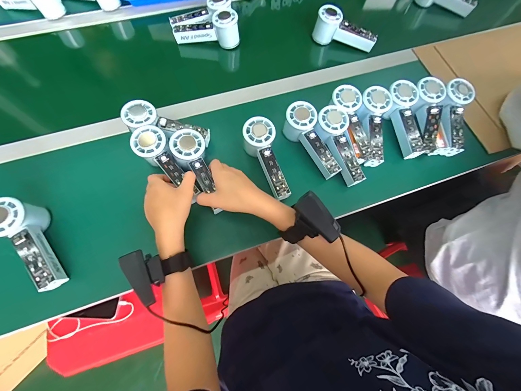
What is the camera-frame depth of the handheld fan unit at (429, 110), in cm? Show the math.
Edge pixels: (438, 78), (426, 153)
Real size across the view ≈ 15.4 cm
Apparent size = √((438 - 426)² + (153 - 78)²) = 76 px
Focal length ≈ 220 px
Distance from the camera = focal length × real size / apparent size = 220 × 15.4 / 76 = 44.6 cm
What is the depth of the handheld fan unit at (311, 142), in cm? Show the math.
Edge pixels: (293, 102), (326, 179)
Real size across the view ≈ 16.5 cm
Apparent size = √((326 - 293)² + (179 - 102)²) = 84 px
Distance from the camera = focal length × real size / apparent size = 220 × 16.5 / 84 = 43.2 cm
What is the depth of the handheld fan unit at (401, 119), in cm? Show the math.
Edge pixels: (398, 80), (407, 159)
Real size across the view ≈ 16.4 cm
Apparent size = √((407 - 398)² + (159 - 80)²) = 80 px
Distance from the camera = focal length × real size / apparent size = 220 × 16.4 / 80 = 45.1 cm
